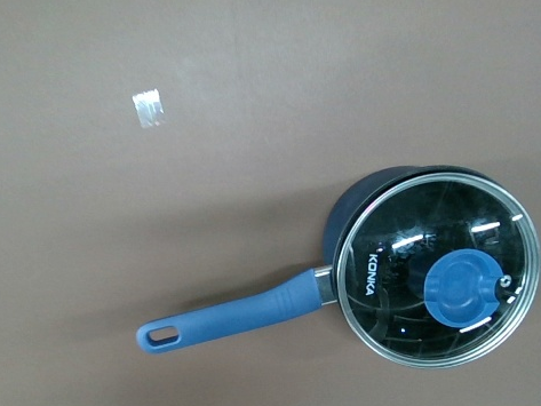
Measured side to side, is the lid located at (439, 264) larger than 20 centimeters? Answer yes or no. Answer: no
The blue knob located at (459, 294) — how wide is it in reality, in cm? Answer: approximately 5.2 centimeters
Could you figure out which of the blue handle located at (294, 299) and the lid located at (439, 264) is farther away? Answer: the blue handle
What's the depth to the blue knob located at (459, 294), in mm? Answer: approximately 333 millimeters
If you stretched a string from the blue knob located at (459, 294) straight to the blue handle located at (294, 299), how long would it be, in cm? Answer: approximately 12.8 centimeters
